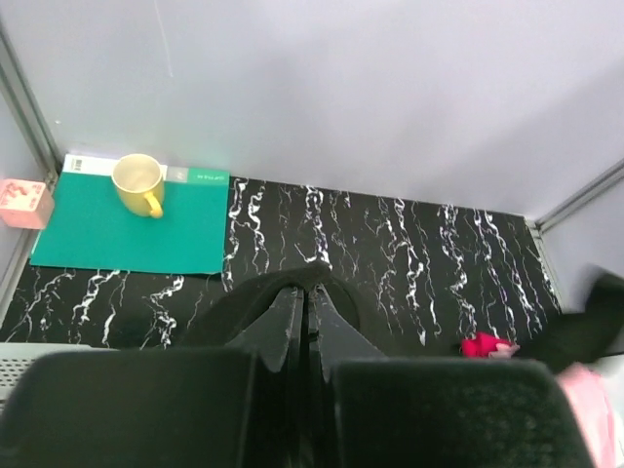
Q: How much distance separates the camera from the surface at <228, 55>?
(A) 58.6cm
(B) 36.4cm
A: (A)
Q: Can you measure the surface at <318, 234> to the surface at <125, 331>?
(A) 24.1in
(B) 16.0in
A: (B)
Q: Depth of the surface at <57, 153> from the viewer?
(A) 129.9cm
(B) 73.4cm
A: (B)
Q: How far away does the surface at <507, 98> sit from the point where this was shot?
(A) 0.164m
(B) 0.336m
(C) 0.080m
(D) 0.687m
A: (D)
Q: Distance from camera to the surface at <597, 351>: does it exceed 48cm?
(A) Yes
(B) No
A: (B)
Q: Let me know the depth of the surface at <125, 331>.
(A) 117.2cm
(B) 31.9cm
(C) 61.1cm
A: (C)
